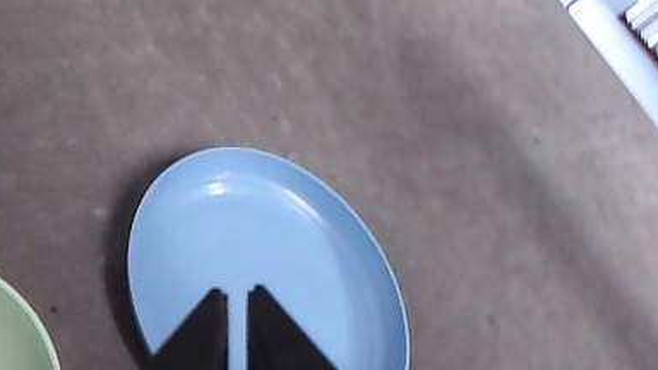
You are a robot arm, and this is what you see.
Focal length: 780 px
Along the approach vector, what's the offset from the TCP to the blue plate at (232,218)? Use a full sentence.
The gripper's remaining advance to be level with the blue plate at (232,218) is 35.6 cm.
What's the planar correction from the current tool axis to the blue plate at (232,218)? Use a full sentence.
To center the blue plate at (232,218) on the tool axis, the gripper moves 0.6 cm left and 16.8 cm down.
